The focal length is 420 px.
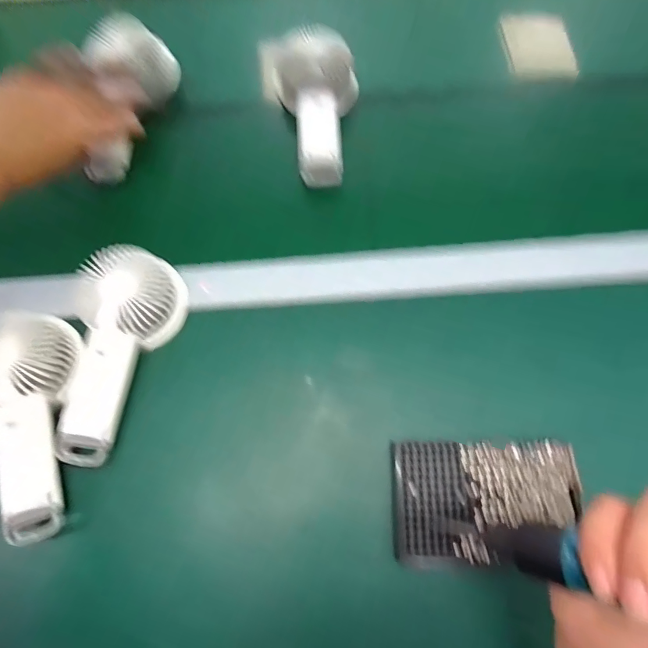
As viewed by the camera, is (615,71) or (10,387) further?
(615,71)

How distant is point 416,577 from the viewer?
0.364m

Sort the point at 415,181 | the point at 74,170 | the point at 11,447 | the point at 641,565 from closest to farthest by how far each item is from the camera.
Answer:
1. the point at 641,565
2. the point at 11,447
3. the point at 74,170
4. the point at 415,181

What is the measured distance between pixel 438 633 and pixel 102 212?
0.516m

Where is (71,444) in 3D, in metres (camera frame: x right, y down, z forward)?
(-0.198, 0.095, 0.328)

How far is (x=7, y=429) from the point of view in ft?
1.052

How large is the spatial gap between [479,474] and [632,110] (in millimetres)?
570

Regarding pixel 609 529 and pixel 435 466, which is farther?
pixel 435 466

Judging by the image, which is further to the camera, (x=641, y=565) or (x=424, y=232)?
(x=424, y=232)

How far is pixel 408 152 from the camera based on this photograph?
0.545 meters

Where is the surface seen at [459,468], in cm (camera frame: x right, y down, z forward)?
(10.7, 11.4, 33.0)

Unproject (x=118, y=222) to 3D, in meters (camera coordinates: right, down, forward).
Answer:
(-0.235, -0.116, 0.480)

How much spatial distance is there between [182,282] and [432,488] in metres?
0.278

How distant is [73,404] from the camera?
1.102 feet

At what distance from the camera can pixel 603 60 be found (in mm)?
577

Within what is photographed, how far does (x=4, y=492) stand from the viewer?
1.011ft

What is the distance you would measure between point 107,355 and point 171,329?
5.8 centimetres

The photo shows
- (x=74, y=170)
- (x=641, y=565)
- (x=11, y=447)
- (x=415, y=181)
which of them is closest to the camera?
(x=641, y=565)

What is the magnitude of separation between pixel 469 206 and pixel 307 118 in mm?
270

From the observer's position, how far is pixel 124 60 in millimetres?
433

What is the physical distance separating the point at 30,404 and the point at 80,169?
23.1 cm

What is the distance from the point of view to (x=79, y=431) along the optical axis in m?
0.327

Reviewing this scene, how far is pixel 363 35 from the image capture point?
508 millimetres
